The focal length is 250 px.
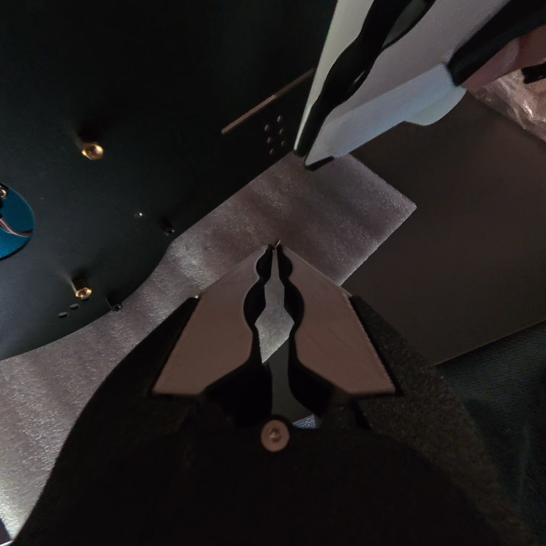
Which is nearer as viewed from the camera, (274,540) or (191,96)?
(274,540)

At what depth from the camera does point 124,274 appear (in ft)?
0.481

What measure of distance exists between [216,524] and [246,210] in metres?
0.147

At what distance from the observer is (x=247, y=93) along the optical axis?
12.6 centimetres

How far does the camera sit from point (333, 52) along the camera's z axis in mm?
104

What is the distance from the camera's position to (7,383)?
14.8 cm

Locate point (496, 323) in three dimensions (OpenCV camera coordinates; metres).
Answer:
(0.125, 0.028, 0.138)

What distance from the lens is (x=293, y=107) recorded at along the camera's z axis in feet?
0.493

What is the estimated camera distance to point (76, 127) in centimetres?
9.3

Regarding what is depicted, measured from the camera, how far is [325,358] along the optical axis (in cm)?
7.2

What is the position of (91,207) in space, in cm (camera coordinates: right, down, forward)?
(-8.0, -2.9, 11.3)

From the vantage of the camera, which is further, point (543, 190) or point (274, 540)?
point (543, 190)

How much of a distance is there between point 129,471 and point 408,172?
194mm

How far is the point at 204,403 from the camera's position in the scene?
6.3 cm

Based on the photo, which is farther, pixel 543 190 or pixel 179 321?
pixel 543 190

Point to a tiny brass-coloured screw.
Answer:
(276, 244)

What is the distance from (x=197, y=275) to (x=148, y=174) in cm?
6.1

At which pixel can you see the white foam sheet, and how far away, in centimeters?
[319,205], 16.1 centimeters

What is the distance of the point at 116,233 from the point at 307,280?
0.098 m
